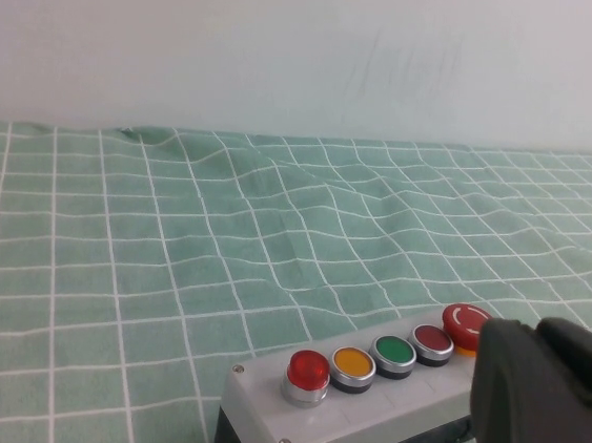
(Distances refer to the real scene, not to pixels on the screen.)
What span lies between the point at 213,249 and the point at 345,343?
211mm

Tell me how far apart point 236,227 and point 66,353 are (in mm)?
221

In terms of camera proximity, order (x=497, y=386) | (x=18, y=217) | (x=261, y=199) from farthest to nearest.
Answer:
(x=261, y=199) → (x=18, y=217) → (x=497, y=386)

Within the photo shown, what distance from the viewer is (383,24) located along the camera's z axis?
77.5 centimetres

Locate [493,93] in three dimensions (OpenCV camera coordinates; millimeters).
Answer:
(269, -174, 883)

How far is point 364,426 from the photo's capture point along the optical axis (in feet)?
1.193

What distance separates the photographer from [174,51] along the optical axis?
724 millimetres

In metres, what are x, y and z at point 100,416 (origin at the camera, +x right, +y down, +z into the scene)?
(-0.127, 0.127, 0.414)

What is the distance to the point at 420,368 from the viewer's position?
409 millimetres

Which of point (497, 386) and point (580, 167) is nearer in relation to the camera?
point (497, 386)

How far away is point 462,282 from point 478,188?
22.1 centimetres

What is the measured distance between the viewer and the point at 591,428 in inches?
3.19

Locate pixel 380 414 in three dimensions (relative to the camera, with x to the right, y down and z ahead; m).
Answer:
(0.049, 0.113, 0.373)

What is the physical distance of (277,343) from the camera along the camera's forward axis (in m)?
0.494

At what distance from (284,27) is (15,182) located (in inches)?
13.46

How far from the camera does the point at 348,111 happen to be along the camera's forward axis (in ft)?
2.732

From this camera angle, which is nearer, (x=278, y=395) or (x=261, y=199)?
(x=278, y=395)

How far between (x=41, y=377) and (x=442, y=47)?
619 mm

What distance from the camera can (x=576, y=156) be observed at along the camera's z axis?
0.945 m

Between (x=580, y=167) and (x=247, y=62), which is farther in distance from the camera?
(x=580, y=167)

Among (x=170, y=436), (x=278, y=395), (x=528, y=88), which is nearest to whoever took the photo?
(x=278, y=395)

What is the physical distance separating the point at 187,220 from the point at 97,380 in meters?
0.217

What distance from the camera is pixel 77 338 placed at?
1.527 feet
